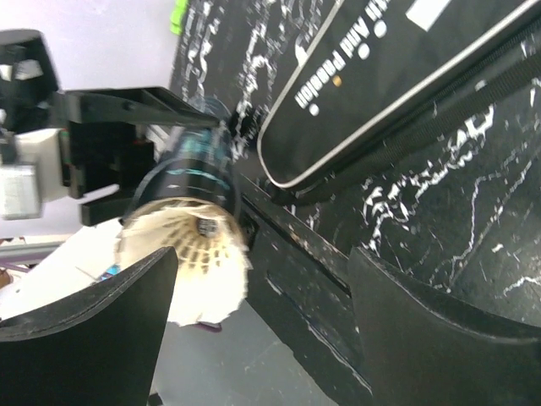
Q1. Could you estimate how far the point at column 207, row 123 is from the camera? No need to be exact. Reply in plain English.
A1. 329 mm.

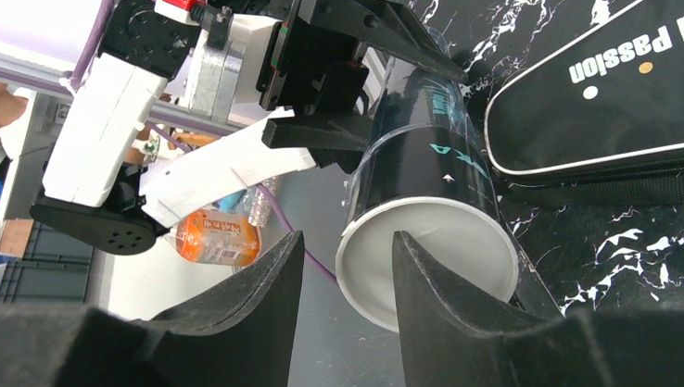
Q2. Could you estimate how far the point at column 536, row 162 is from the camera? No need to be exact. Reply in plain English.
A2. 330 mm.

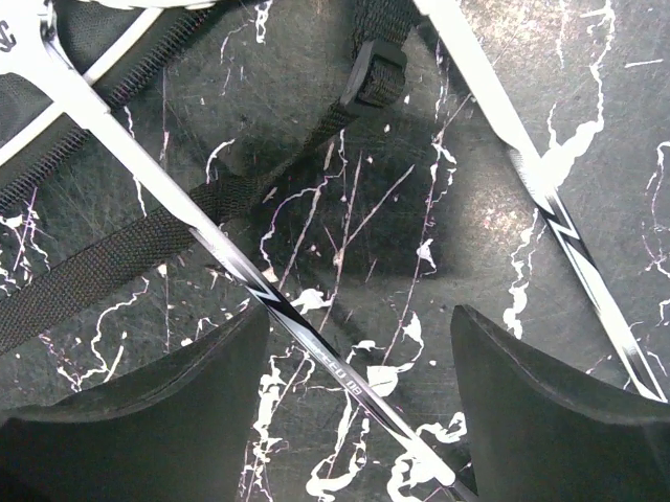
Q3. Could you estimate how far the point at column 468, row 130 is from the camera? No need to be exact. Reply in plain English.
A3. 138 mm.

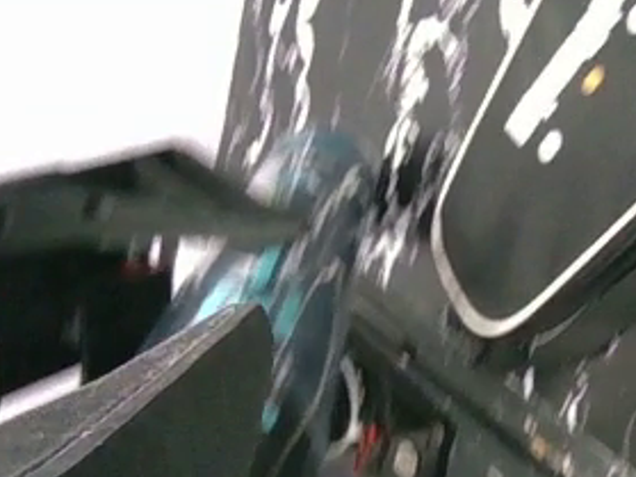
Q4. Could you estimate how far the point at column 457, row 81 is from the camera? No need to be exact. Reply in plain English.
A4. 539 mm.

